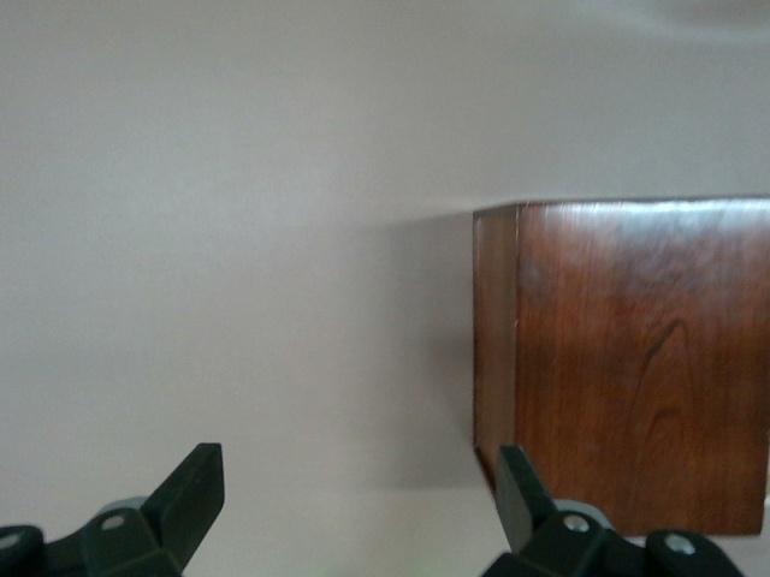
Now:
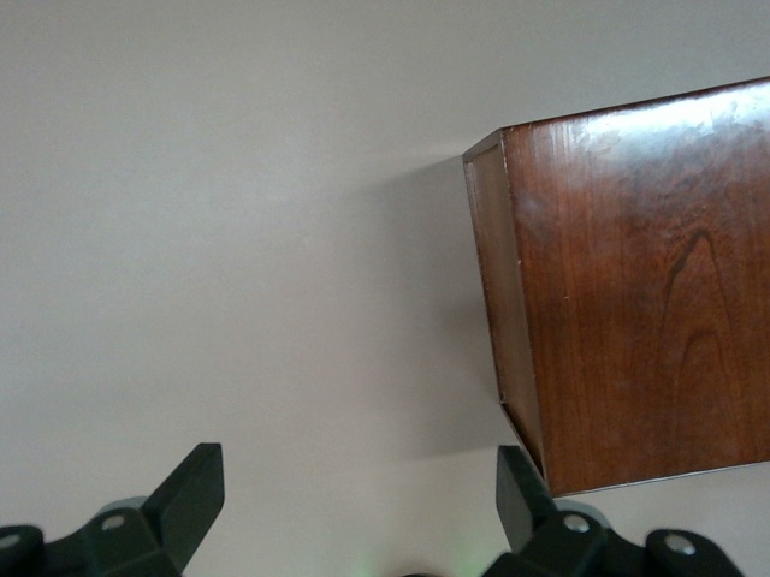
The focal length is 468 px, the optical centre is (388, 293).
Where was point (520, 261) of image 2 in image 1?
[517, 322]
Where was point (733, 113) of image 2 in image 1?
[718, 222]
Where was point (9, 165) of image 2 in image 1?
[43, 148]
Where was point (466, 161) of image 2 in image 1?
[476, 217]
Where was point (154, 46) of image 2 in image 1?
[205, 64]
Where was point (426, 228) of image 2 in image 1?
[429, 272]
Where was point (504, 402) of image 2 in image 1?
[477, 446]
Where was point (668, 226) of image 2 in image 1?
[651, 311]
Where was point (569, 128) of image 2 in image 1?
[577, 211]
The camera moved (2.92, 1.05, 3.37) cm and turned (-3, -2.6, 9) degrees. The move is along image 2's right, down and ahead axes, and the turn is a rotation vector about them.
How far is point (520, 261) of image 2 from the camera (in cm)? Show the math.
In image 1: (517, 322)
Lens distortion: small
Without the rotation = (517, 322) rotated by (3, 2.6, -9) degrees = (541, 275)
Disparity in x = 541 - 520 = 21 px
Pixels from centre = 541 - 388 = 153 px
Depth = (focal length * move right - pixels from centre * move ahead) / disparity = (468 * 2.92 - 153 * 3.37) / 21 = (1366.56 - 515.61) / 21 = 850.95 / 21 = 40.5 cm
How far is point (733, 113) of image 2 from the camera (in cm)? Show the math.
In image 1: (718, 222)
Lens distortion: small
Without the rotation = (718, 222) rotated by (3, 2.6, -9) degrees = (737, 139)
Disparity in y = 139 - 113 = 26 px
Pixels from centre = 139 - 293 = -154 px
Depth = (focal length * move down - pixels from centre * move ahead) / disparity = (468 * 1.05 - (-154) * 3.37) / 26 = (491.4 - (-518.98)) / 26 = 1010.38 / 26 = 38.9 cm
